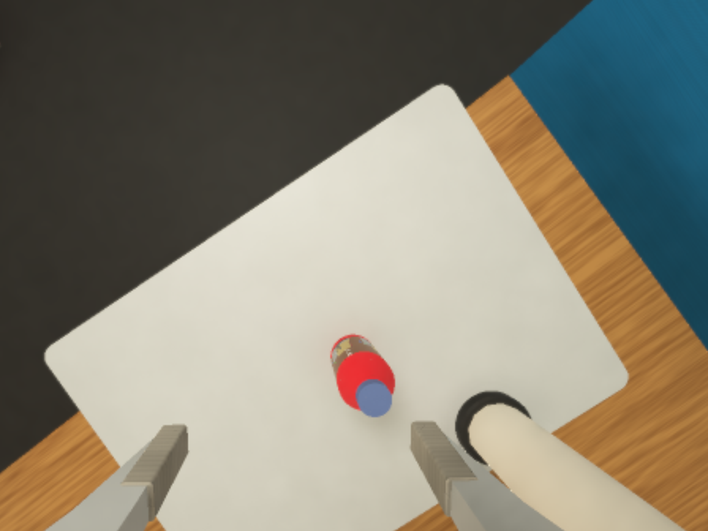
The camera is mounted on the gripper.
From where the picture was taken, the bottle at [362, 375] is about 0.371 m away.
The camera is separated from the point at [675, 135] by 0.603 m.
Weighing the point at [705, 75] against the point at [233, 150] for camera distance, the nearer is the point at [705, 75].
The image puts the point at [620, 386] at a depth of 0.552 m.
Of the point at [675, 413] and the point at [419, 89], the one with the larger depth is the point at [419, 89].
